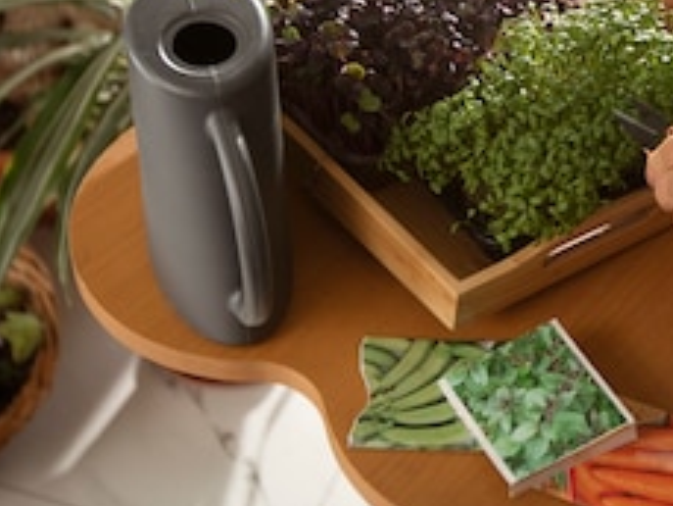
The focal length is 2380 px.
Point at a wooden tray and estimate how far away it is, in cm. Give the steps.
Position in the image: (451, 248)
Edge pixels: (289, 175), (671, 225)
Size in pixels = √((671 − 289)² + (225 − 175)²) = 385 px
True size ≈ 22.2 cm
Depth = focal length × true size / size in pixels = 2380 × 22.2 / 385 = 137.2 cm
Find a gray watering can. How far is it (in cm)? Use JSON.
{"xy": [207, 133], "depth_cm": 125.8}
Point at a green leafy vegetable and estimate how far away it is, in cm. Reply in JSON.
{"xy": [556, 113], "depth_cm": 133.9}
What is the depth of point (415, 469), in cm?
128.4
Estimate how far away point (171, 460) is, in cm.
214.7
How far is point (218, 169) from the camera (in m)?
1.275
